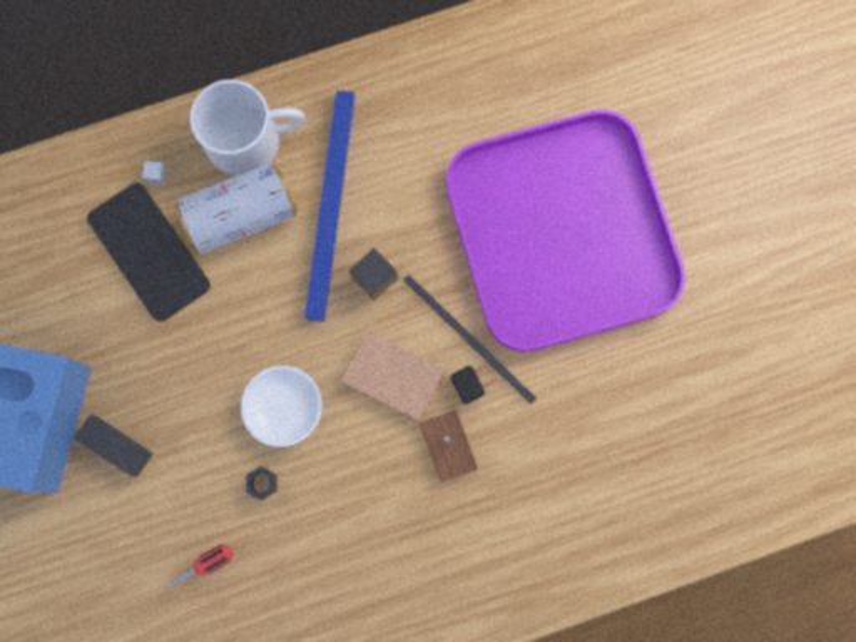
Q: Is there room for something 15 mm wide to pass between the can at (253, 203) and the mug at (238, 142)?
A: no
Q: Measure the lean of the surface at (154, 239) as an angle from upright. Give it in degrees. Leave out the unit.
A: 90
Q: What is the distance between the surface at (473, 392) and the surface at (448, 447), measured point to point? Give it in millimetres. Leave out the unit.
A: 66
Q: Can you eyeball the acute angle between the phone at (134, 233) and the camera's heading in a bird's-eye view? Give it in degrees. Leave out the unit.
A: 34
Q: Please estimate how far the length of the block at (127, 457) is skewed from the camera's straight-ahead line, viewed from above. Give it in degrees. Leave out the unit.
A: 56
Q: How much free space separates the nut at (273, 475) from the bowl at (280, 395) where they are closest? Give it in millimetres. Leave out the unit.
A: 25
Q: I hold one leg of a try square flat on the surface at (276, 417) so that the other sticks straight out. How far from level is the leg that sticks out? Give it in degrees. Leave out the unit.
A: 89
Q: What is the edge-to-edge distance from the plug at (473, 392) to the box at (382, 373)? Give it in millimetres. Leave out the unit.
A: 8
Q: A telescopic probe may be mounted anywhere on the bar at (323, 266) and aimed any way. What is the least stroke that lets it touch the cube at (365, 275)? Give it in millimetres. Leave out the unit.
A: 23
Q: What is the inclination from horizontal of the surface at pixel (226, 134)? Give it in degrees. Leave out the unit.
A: 0
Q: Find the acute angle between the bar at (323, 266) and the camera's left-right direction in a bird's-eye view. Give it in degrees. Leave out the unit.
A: 83
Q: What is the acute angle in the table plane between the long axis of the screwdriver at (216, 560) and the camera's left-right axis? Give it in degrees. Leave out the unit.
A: 30
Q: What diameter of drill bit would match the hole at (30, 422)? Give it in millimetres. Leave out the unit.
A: 24
